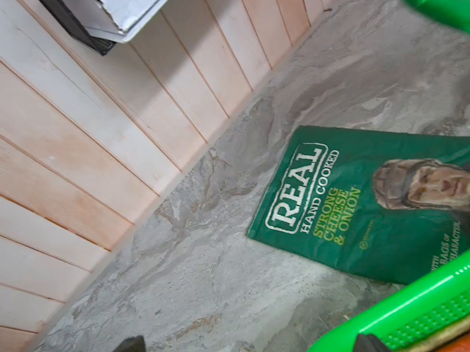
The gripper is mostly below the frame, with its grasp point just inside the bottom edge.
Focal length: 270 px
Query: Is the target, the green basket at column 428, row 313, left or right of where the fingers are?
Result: right
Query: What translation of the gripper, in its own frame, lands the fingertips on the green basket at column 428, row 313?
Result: 12.8 cm to the right / 7.1 cm down / 7.2 cm forward
